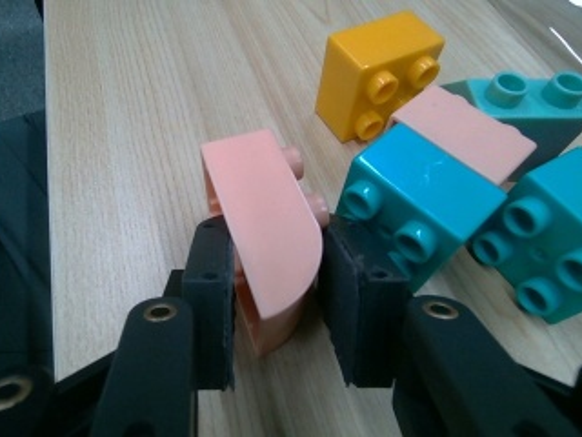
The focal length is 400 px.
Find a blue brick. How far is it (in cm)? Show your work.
Position in the image: (421, 199)
Opposite edges: (367, 147), (460, 244)
Apparent span = √((460 - 367)² + (244 - 147)²) = 134 px
Real span ≈ 3.1 cm
Distance = focal length × real span / apparent span = 400 × 3.1 / 134 = 9.3 cm
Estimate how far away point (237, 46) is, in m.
0.171
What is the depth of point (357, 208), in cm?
8.7
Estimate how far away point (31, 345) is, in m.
0.175
